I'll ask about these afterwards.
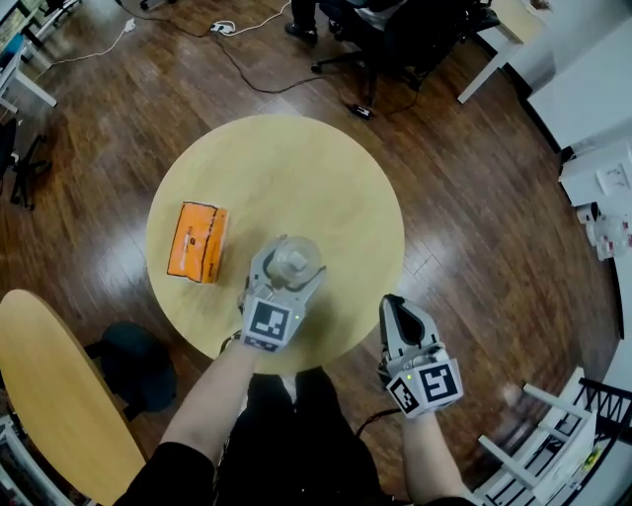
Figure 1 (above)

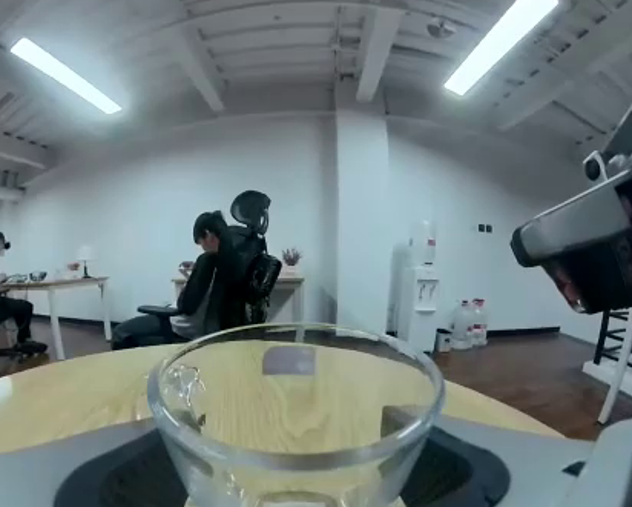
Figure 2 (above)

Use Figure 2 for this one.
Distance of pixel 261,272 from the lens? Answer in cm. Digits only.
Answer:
107
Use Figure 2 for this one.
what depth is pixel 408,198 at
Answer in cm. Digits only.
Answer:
250
